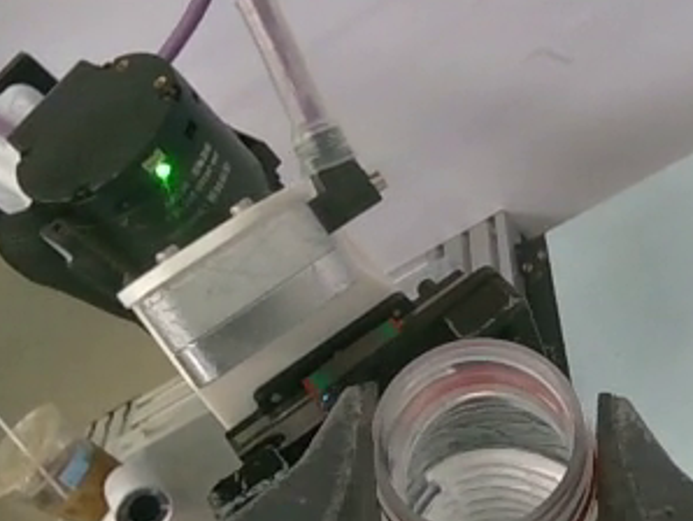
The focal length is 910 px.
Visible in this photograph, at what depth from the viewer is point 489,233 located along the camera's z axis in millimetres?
853

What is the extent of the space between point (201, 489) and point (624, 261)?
0.463 metres

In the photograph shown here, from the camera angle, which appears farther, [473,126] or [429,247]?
[429,247]

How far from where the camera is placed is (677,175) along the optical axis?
0.734 metres

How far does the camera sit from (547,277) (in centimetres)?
76.7

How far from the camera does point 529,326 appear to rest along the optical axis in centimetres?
25.2

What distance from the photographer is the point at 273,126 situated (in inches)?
32.18

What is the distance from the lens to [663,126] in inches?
31.07

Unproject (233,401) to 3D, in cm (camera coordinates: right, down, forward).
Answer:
(-2.9, 3.7, 24.5)

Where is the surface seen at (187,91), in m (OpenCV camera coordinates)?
(-0.045, -0.049, 0.280)

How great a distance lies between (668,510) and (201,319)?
0.495ft

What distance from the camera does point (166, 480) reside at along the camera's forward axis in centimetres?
94.1

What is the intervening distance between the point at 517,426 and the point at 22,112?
439 mm

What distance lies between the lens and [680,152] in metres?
0.804

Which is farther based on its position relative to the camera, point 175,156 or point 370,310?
point 175,156

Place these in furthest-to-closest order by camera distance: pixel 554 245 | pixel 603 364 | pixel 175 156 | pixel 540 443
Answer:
pixel 554 245
pixel 603 364
pixel 175 156
pixel 540 443

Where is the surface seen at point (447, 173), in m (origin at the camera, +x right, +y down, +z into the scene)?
(0.094, -0.080, 0.839)

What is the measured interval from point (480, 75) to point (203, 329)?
592 mm

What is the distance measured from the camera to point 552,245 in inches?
31.03

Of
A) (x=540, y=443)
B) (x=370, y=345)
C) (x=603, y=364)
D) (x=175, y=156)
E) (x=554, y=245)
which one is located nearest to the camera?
(x=540, y=443)

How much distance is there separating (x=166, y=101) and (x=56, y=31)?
54.2 centimetres

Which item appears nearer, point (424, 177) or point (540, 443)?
point (540, 443)
